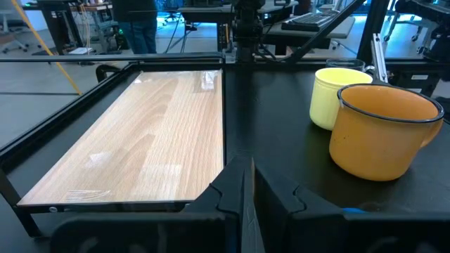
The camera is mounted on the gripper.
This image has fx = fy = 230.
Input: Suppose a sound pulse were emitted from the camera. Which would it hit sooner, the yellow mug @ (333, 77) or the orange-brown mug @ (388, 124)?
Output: the orange-brown mug
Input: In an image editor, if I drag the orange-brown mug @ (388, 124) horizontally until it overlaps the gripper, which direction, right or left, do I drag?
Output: left
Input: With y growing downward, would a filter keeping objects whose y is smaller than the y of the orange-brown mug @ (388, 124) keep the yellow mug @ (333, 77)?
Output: yes
